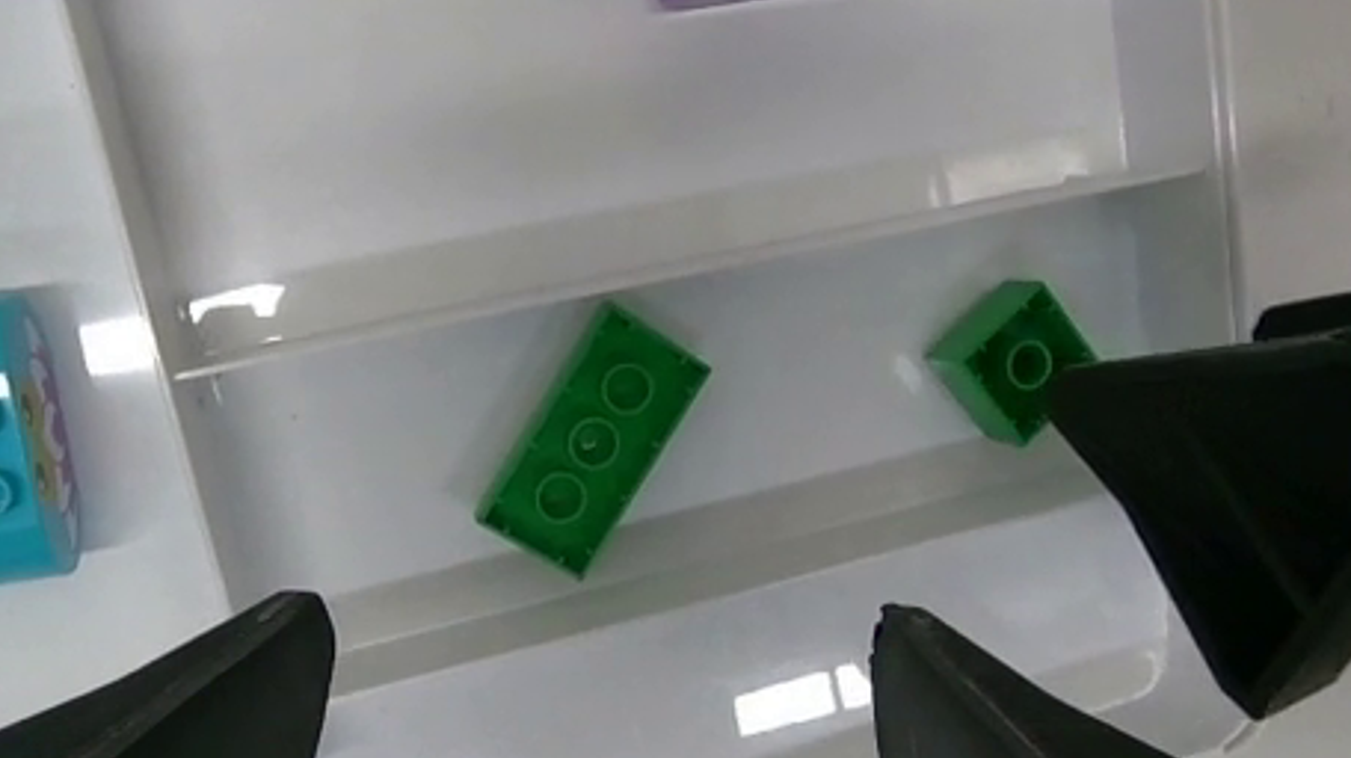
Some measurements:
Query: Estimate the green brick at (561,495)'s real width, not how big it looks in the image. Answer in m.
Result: 0.032 m or so.
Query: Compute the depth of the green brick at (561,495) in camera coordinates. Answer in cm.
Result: Close to 29.5 cm.
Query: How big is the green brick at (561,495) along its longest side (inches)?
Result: My estimate is 2.5 in.
